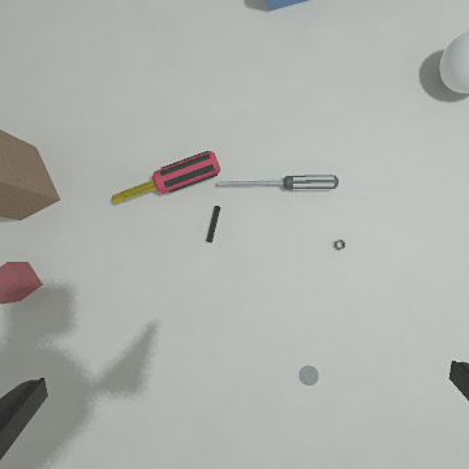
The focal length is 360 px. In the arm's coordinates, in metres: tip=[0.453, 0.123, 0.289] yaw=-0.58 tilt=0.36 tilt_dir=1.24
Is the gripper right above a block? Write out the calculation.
Block: at (12, 282)
Going straight down, the gripper lands at: (270, 287)
Offset right in the image ≈ -0.254 m
Offset up in the image ≈ 0.013 m
Image right, in the arm's axes = (cos(yaw), sin(yaw)) = (cos(-0.58), sin(-0.58)) = (0.836, -0.548)
Image up, in the arm's axes = (-sin(yaw), cos(yaw)) = (0.548, 0.836)
Move = offset right · image right + offset up · image up = -0.254 · (0.836, -0.548) + 0.013 · (0.548, 0.836) = (-0.205, 0.150) m
Target = tip + move = (0.453, 0.123) + (-0.205, 0.150) = (0.248, 0.273) m
Distance to move = √((-0.205)² + 0.150²) = 0.254 m
Lined up (within 0.02 m)? 0.254 ≥ 0.02, so no
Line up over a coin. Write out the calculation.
Coin: at (309, 375)
Going straight down, the gripper lands at: (270, 287)
Offset right in the image ≈ 0.035 m
Offset up in the image ≈ -0.088 m
Image right, in the arm's axes = (cos(yaw), sin(yaw)) = (cos(-0.58), sin(-0.58)) = (0.836, -0.548)
Image up, in the arm's axes = (-sin(yaw), cos(yaw)) = (0.548, 0.836)
Move = offset right · image right + offset up · image up = 0.035 · (0.836, -0.548) + (-0.088) · (0.548, 0.836) = (-0.019, -0.093) m
Target = tip + move = (0.453, 0.123) + (-0.019, -0.093) = (0.434, 0.030) m
Distance to move = √((-0.019)² + (-0.093)²) = 0.095 m
Lined up already (within 0.02 m)? 0.095 ≥ 0.02, so no
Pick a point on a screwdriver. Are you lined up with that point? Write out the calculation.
Screwdriver: at (295, 183)
Going straight down, the gripper lands at: (270, 287)
Offset right in the image ≈ 0.027 m
Offset up in the image ≈ 0.104 m
Image right, in the arm's axes = (cos(yaw), sin(yaw)) = (cos(-0.58), sin(-0.58)) = (0.836, -0.548)
Image up, in the arm's axes = (-sin(yaw), cos(yaw)) = (0.548, 0.836)
Move = offset right · image right + offset up · image up = 0.027 · (0.836, -0.548) + 0.104 · (0.548, 0.836) = (0.080, 0.072) m
Target = tip + move = (0.453, 0.123) + (0.080, 0.072) = (0.533, 0.195) m
Distance to move = √(0.080² + 0.072²) = 0.108 m
Lined up (within 0.02 m)? 0.108 ≥ 0.02, so no
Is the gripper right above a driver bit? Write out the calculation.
Driver bit: at (213, 223)
Going straight down, the gripper lands at: (270, 287)
Offset right in the image ≈ -0.057 m
Offset up in the image ≈ 0.068 m
Image right, in the arm's axes = (cos(yaw), sin(yaw)) = (cos(-0.58), sin(-0.58)) = (0.836, -0.548)
Image up, in the arm's axes = (-sin(yaw), cos(yaw)) = (0.548, 0.836)
Move = offset right · image right + offset up · image up = -0.057 · (0.836, -0.548) + 0.068 · (0.548, 0.836) = (-0.010, 0.088) m
Target = tip + move = (0.453, 0.123) + (-0.010, 0.088) = (0.443, 0.211) m
Distance to move = √((-0.010)² + 0.088²) = 0.089 m
Lined up (within 0.02 m)? 0.089 ≥ 0.02, so no
